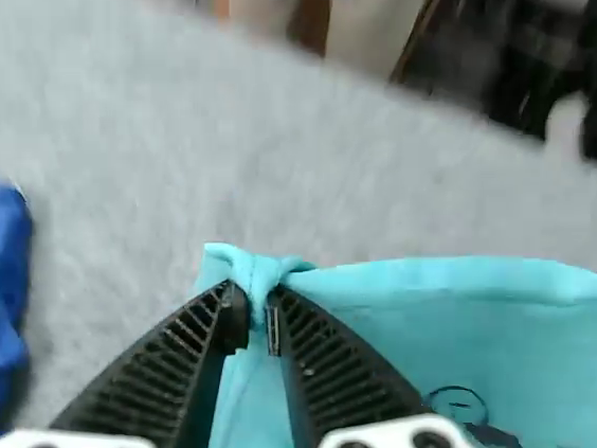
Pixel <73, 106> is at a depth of 40.2 centimetres.
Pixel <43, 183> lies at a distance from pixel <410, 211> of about 29.4 centimetres.
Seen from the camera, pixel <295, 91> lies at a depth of 43.4 centimetres.
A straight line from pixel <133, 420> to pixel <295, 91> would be 38.6 centimetres long.
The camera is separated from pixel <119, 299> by 34.5 centimetres.
